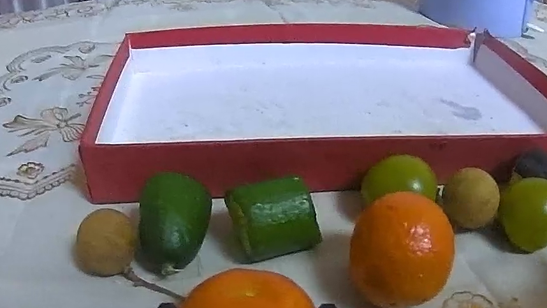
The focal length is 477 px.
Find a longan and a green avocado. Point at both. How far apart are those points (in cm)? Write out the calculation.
Longan: pixel (106, 239), depth: about 18.5 cm
Green avocado: pixel (173, 219), depth: about 18.8 cm
Offset across the image: about 2.9 cm
Depth offset = 18.8 - 18.5 = 0.3 cm
Distance = sqrt(offset across the image^2 + depth offset^2) = sqrt(2.9^2 + 0.3^2) = 2.9 cm
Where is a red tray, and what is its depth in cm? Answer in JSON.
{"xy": [327, 164], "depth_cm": 22.6}
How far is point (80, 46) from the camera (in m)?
0.450
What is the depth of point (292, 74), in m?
0.365
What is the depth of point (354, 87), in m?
0.348
